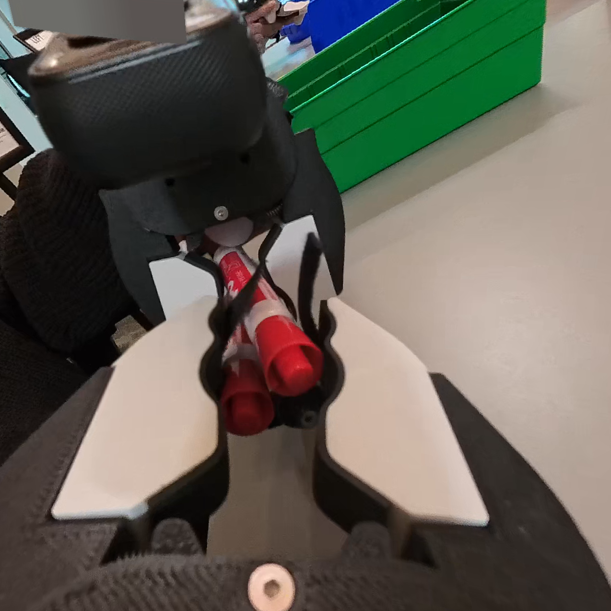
[request] Report the depth value at point (364, 455).
A) 7.3 centimeters
B) 13.5 centimeters
[reply] A
[request] From where the camera stands, is point (148, 93) or point (474, 26) closer?
A) point (474, 26)
B) point (148, 93)
[reply] B
[request] What depth does the camera see point (458, 415) at?
A) 13.6 centimeters
B) 8.5 centimeters
[reply] B
[request] Which object, point (568, 506) or point (8, 109), has more distance to the camera?
A) point (568, 506)
B) point (8, 109)
[reply] B
[request] Could you estimate how far point (571, 608) is from the camera?
A) 23.8 centimeters
B) 5.4 centimeters
C) 11.4 centimeters
D) 50.0 centimeters
[reply] B
